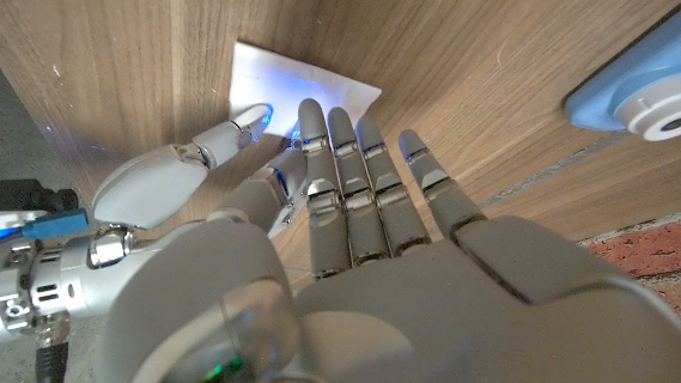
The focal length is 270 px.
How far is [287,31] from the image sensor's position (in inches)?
6.45

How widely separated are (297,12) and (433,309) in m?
0.160

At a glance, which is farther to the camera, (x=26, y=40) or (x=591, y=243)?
(x=591, y=243)

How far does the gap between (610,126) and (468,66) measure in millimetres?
118

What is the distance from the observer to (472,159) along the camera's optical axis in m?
0.279

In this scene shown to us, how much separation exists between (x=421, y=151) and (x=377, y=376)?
10.4 centimetres

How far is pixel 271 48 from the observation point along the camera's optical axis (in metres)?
0.172

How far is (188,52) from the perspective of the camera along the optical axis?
6.76 inches

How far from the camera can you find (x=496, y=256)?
68 mm

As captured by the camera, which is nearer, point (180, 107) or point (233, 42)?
point (233, 42)

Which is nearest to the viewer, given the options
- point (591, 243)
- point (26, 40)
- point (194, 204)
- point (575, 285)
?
point (575, 285)

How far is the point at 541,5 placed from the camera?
0.159m

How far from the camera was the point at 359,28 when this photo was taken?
16.4 cm

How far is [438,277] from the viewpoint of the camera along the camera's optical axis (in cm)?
6.5

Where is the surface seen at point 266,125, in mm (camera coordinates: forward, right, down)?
(221, -63, -51)

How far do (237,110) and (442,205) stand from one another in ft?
0.575

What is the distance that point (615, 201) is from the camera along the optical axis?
1.191 feet

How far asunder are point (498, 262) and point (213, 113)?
21.9 cm

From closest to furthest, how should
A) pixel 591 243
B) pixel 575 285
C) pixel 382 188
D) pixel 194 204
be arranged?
pixel 575 285, pixel 382 188, pixel 194 204, pixel 591 243

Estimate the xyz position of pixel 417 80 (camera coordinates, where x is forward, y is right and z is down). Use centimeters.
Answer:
(19.7, 5.5, -7.4)

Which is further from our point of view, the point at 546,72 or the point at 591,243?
the point at 591,243

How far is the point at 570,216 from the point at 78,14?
0.558 meters

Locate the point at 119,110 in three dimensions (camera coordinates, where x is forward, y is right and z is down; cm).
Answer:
(20.8, -17.9, -6.0)
